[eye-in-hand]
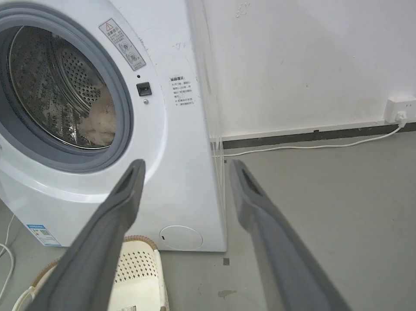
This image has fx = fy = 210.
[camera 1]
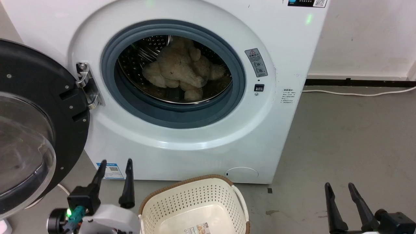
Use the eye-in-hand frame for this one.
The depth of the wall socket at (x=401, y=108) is 86cm.
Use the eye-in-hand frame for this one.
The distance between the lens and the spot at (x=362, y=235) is 61cm.
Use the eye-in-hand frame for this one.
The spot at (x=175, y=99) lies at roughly 34cm from the camera.
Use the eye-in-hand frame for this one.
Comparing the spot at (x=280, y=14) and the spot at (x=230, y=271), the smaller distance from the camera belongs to the spot at (x=230, y=271).
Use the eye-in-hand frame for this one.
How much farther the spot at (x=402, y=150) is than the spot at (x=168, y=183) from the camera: 41cm.
